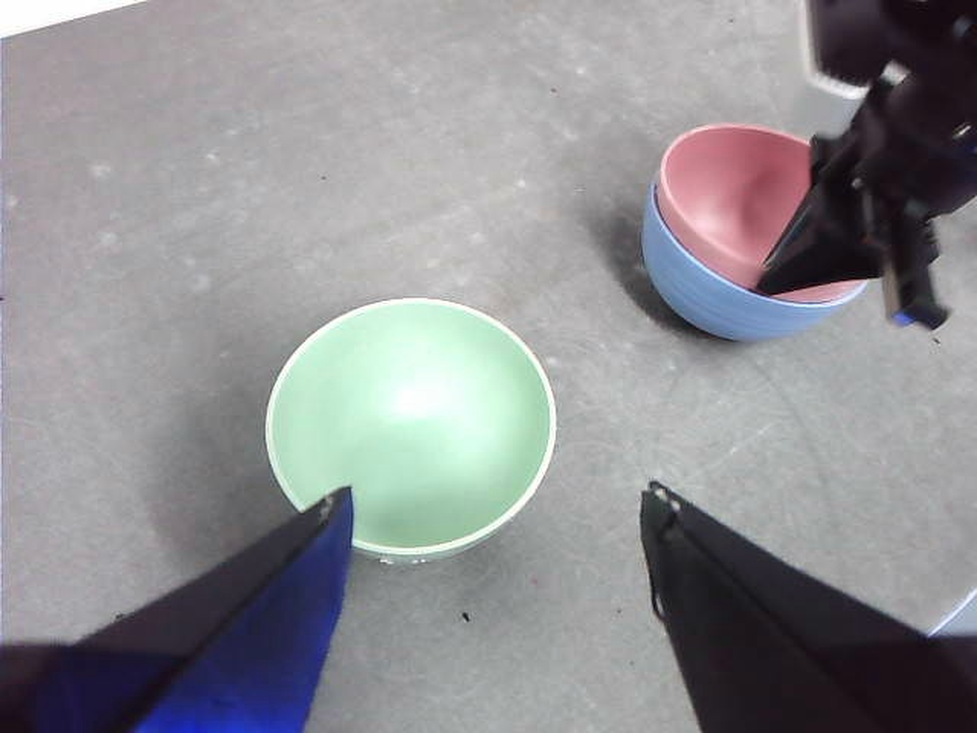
In the wrist view, how should the gripper be shifted to sit in line with the red bowl seen at (735, 182)?
=> Right 6.6 inches, up 0.9 inches.
How far would the fingers have to move in a straight line to touch the green bowl seen at (415, 403)?
=> About 12.0 inches.
how far forward must the claw go to be level with the red bowl seen at (735, 182)
=> About 15.7 inches.
Give the horizontal offset in the image from the fingertips to the blue bowl seen at (718, 306).
=> Right 5.3 inches.
Moving forward 6 inches along where it's aimed, does the hand stay short of the blue bowl seen at (718, 306)?
=> Yes.
